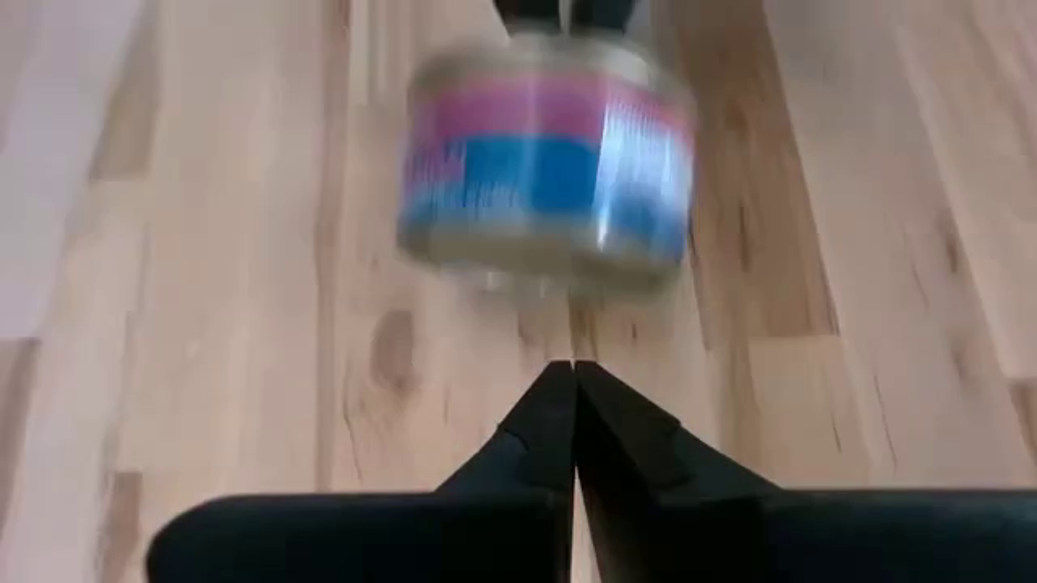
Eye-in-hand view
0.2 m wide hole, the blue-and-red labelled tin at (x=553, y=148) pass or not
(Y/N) Y
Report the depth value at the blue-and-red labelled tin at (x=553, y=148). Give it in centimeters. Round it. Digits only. 11
